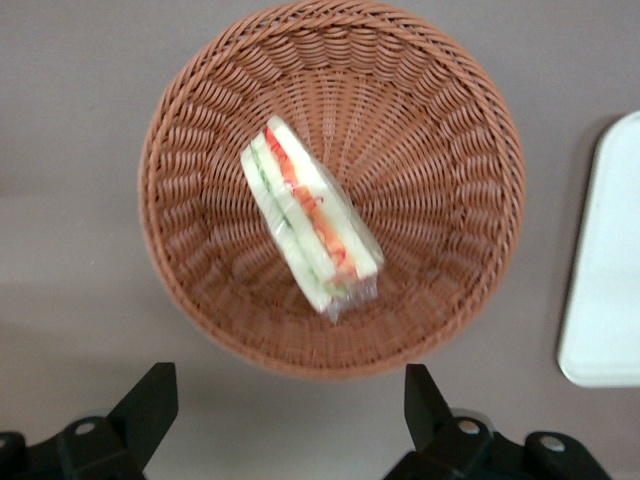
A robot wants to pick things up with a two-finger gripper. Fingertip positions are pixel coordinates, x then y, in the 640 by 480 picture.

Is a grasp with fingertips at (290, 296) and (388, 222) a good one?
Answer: Yes

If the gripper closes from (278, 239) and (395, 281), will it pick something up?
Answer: No

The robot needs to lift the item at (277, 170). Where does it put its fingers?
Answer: [[283, 283], [370, 208]]

